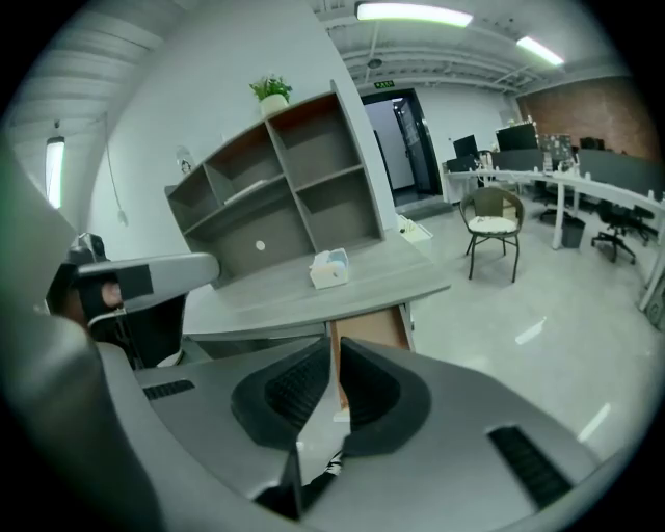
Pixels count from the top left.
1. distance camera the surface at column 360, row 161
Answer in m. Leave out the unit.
0.457
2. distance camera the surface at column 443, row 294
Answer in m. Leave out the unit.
1.042
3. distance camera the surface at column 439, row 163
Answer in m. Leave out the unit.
2.338
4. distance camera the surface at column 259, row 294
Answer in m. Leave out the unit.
0.486
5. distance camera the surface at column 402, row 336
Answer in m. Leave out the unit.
0.348
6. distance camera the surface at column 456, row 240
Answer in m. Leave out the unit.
1.600
